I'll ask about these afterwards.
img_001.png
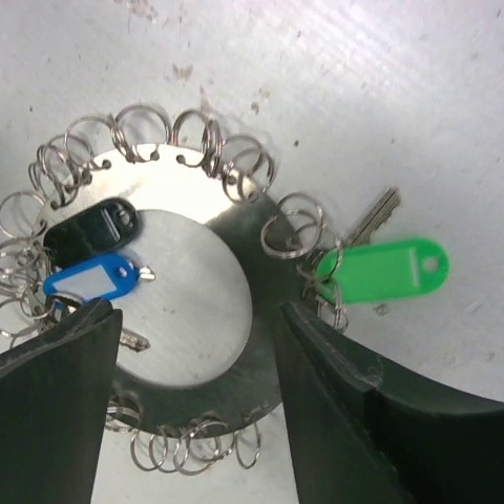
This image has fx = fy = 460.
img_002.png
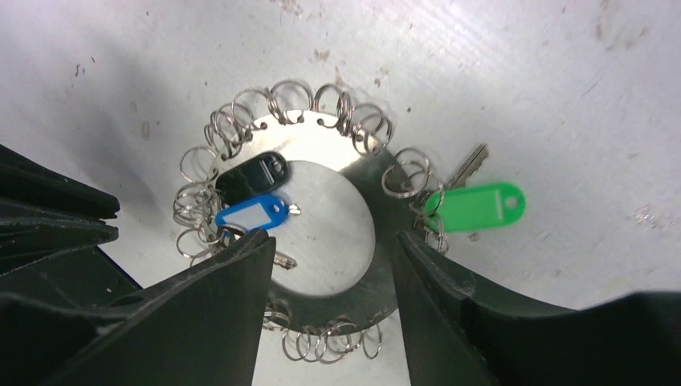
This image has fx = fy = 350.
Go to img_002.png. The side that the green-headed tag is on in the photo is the right.
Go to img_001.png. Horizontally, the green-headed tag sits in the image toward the right.
